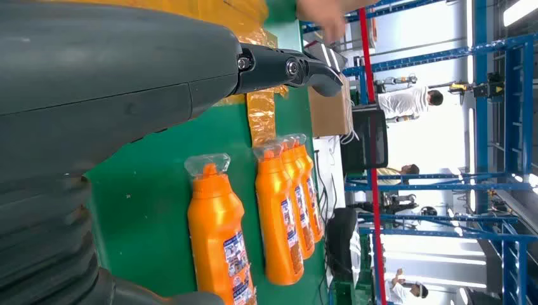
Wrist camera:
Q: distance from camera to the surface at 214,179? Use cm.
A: 41.7
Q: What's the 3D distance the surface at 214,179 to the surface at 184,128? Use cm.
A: 9.3
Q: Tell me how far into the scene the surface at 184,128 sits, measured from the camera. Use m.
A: 0.431
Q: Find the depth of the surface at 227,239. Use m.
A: 0.417
